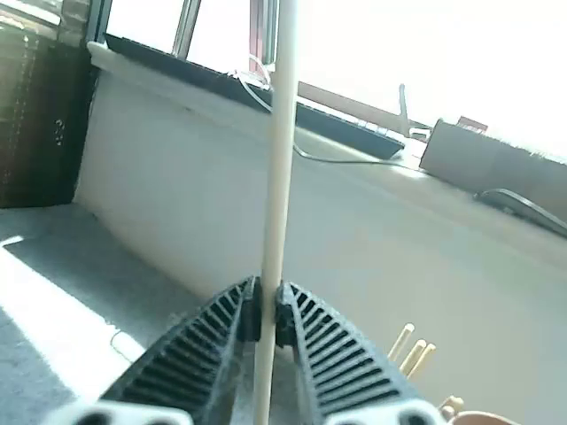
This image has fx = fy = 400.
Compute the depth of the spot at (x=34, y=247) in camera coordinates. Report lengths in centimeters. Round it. From where the picture was taken, the spot at (x=34, y=247) is about 57 cm away.
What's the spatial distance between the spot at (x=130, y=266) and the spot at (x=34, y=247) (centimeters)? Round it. The 3D distance between the spot at (x=130, y=266) and the spot at (x=34, y=247) comes to 13 cm.
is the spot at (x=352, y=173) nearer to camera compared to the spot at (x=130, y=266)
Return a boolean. true
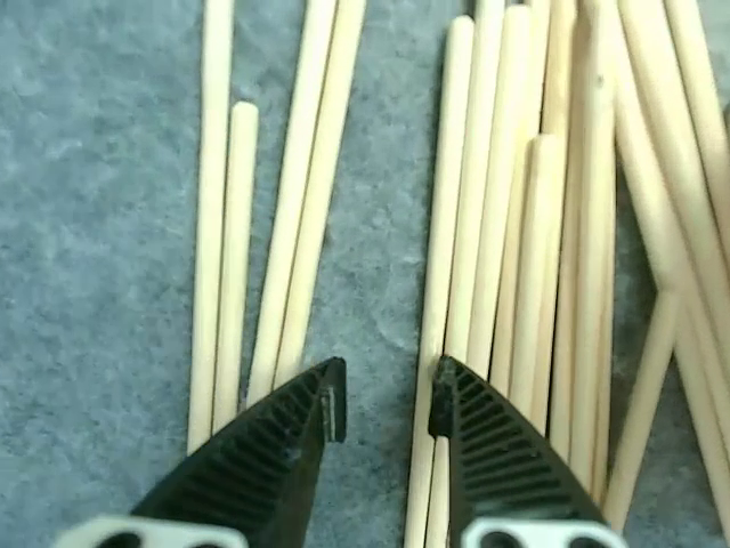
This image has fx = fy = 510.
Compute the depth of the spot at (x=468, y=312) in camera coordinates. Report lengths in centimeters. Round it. From where the picture was taken, the spot at (x=468, y=312) is about 12 cm away.
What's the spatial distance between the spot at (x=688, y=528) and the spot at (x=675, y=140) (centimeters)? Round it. The 3D distance between the spot at (x=688, y=528) and the spot at (x=675, y=140) comes to 11 cm.
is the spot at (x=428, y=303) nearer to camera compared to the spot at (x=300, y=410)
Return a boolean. false
